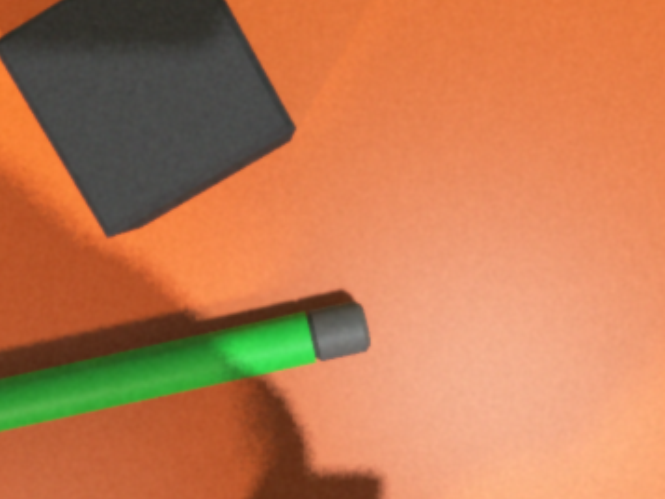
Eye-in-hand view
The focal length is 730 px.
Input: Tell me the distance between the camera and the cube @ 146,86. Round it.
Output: approx. 4 inches
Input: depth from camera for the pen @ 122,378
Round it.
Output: approx. 5 inches
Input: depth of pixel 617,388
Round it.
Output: approx. 6 inches
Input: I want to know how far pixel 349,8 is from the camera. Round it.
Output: approx. 5 inches
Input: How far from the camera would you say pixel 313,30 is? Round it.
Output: approx. 5 inches
